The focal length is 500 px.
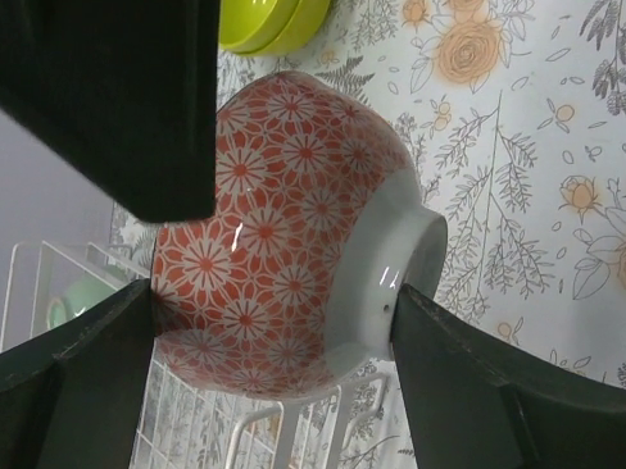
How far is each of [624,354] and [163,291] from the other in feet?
0.831

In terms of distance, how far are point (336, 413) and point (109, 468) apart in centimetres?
27.3

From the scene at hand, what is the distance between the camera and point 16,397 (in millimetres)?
68

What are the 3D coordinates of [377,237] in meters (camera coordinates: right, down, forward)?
(0.017, 0.001, 0.136)

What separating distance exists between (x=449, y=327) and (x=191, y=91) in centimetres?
7.1

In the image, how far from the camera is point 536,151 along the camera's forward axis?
12.02 inches

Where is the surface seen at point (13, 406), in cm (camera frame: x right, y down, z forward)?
(-4.2, 2.4, 6.7)

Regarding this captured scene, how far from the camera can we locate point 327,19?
1.360 feet

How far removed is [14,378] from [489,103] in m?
0.314

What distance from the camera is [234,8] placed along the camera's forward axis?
1.389ft

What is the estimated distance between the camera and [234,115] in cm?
13.4

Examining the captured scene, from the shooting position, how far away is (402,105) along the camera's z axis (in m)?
0.367

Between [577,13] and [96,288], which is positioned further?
[96,288]

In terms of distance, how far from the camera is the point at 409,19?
364 millimetres

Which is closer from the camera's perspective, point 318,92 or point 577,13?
point 318,92

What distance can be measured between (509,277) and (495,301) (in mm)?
18

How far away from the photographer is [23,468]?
2.76 inches

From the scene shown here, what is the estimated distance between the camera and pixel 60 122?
6.7 centimetres

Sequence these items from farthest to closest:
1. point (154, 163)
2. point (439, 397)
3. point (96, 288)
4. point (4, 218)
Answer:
point (4, 218)
point (96, 288)
point (439, 397)
point (154, 163)

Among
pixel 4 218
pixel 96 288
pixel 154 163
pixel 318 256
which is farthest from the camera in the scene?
pixel 4 218

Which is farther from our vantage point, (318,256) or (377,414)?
(377,414)

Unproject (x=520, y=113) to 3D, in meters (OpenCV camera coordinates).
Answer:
(0.125, -0.074, 0.313)
